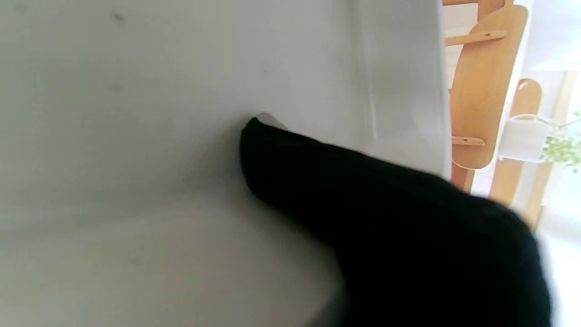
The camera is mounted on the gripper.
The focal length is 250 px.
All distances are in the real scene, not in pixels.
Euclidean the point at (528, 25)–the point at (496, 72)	0.048 meters
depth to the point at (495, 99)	0.269 meters
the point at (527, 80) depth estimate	0.249 meters
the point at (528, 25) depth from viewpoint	0.243 meters
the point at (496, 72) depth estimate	0.266 meters
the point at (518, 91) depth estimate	0.255 meters
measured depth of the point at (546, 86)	0.238 meters
